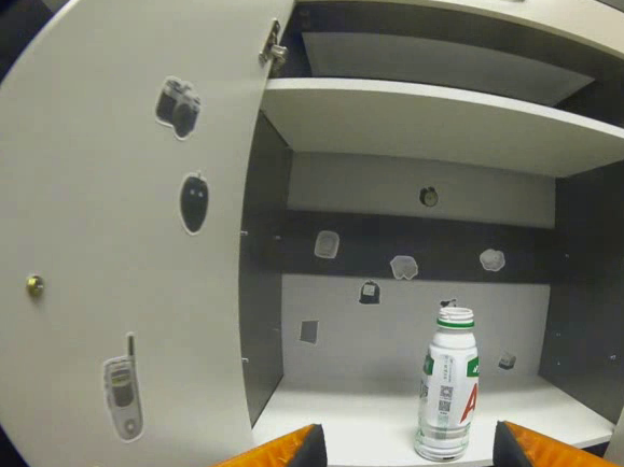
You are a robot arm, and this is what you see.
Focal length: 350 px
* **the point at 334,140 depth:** 52 cm
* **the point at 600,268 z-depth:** 37 cm
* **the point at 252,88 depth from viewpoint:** 30 cm
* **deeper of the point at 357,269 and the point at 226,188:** The point at 357,269
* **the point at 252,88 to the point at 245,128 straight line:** 4 cm
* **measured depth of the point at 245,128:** 31 cm
